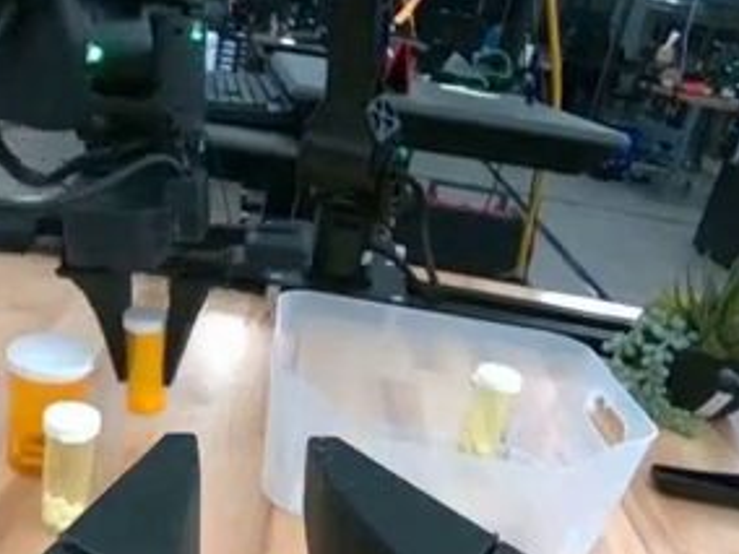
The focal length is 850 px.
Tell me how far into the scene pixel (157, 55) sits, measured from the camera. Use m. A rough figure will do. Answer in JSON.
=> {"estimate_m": 0.4}
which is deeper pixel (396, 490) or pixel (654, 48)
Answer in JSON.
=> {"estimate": "pixel (654, 48)"}
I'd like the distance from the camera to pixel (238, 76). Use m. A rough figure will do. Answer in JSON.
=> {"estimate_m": 1.5}
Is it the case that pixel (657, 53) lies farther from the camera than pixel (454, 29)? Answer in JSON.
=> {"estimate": true}
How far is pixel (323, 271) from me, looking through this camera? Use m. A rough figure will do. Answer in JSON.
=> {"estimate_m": 0.8}
